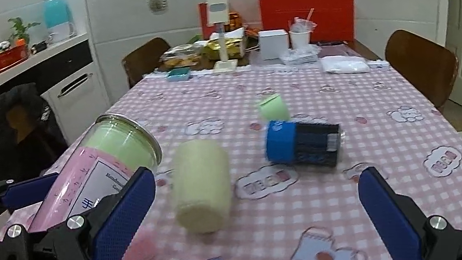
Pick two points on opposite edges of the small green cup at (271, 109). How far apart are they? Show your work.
Actual size ≈ 5.1 cm
Edges: (259, 113), (286, 105)
Apparent size = √((286 − 259)² + (113 − 105)²) = 28 px
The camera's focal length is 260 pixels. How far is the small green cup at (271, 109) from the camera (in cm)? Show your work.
Depth = focal length × actual size / apparent size = 260 × 5.1 / 28 = 47.4 cm
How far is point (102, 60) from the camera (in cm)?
141.4
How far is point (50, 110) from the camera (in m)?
0.837
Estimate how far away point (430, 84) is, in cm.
66.8
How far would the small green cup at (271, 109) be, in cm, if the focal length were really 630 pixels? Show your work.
Depth = focal length × actual size / apparent size = 630 × 5.1 / 28 = 114.8 cm
